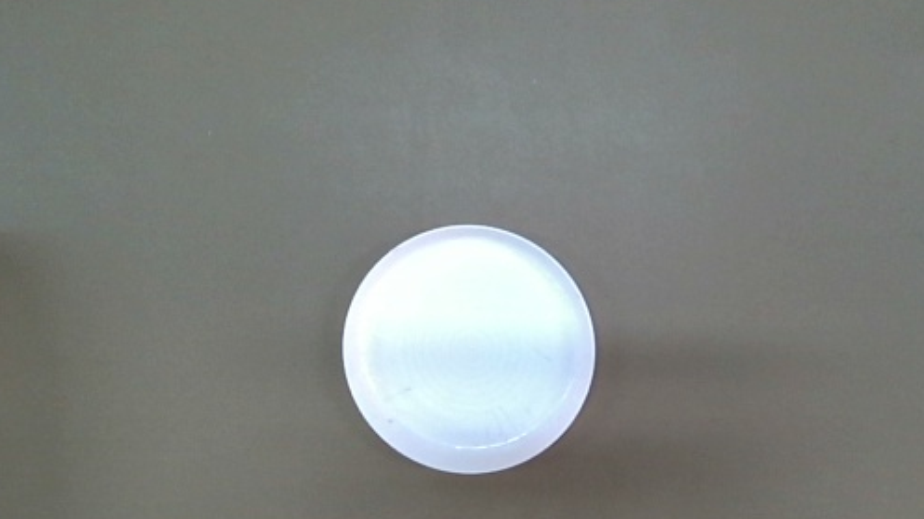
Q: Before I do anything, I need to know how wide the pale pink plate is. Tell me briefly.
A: From the image, the width of the pale pink plate is estimated at 0.186 m.
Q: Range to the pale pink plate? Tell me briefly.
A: The distance between the lens and the pale pink plate is 0.541 m.
